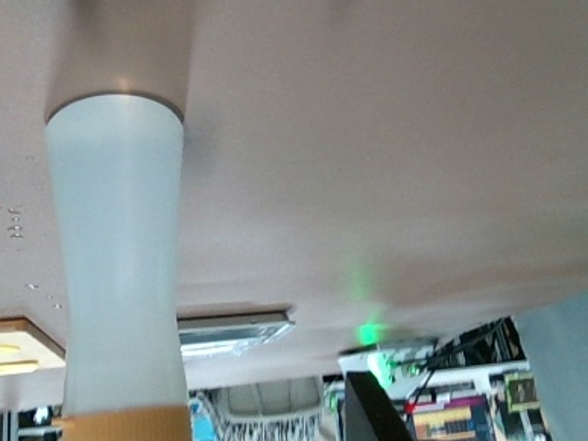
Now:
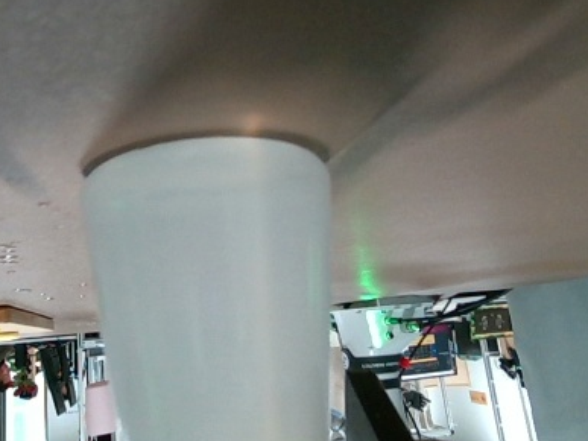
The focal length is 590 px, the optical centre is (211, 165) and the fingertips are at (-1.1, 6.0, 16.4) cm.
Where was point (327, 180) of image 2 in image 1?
[177, 130]
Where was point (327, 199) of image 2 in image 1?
[175, 146]
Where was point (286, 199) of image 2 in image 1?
[144, 144]
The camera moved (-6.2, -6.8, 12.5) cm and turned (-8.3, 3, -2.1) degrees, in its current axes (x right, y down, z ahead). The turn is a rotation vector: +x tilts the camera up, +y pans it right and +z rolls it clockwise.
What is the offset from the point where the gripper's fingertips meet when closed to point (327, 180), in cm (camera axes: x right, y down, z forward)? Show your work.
Match in image 1: (177, 130)
Lens distortion: small
Without the rotation = (177, 130) rotated by (8.3, -3, 2.1) degrees = (148, 41)
Parallax in x = 148 - 327 = -179 px
Pixels from centre = 148 - 211 = -63 px
Depth = (focal length * move right - pixels from centre * move ahead) / parallax = (590 * (-6.2) - (-63) * 12.5) / (-179) = (-3658 - (-787.5)) / (-179) = -2870.5 / (-179) = 16.0 cm
Right of the camera = (x - centre x) * depth / focal length = (327 - 211) * 16.0 / 590 = 3.1 cm
Down from the camera = (y - centre y) * depth / focal length = (180 - 165) * 16.0 / 590 = 0.4 cm
From the fingertips = (right, down, depth) - fingertips = (3.1, 0.4, 16.0) - (-1.1, 6.0, 16.4) = (4.2, -5.6, -0.4) cm
Between the fingers? no
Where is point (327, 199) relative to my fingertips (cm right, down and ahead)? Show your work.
Match in image 1: (175, 146)
Lens distortion: small
Without the rotation = (175, 146) rotated by (8.3, -3, 2.1) degrees = (145, 57)
Parallax in x = 145 - 327 = -182 px
Pixels from centre = 145 - 211 = -66 px
Depth = (focal length * move right - pixels from centre * move ahead) / parallax = (590 * (-6.2) - (-66) * 12.5) / (-182) = (-3658 - (-825)) / (-182) = -2833 / (-182) = 15.6 cm
Right of the camera = (x - centre x) * depth / focal length = (327 - 211) * 15.6 / 590 = 3.1 cm
Down from the camera = (y - centre y) * depth / focal length = (199 - 165) * 15.6 / 590 = 0.9 cm
From the fingertips = (right, down, depth) - fingertips = (3.1, 0.9, 15.6) - (-1.1, 6.0, 16.4) = (4.2, -5.1, -0.8) cm
Between the fingers? no
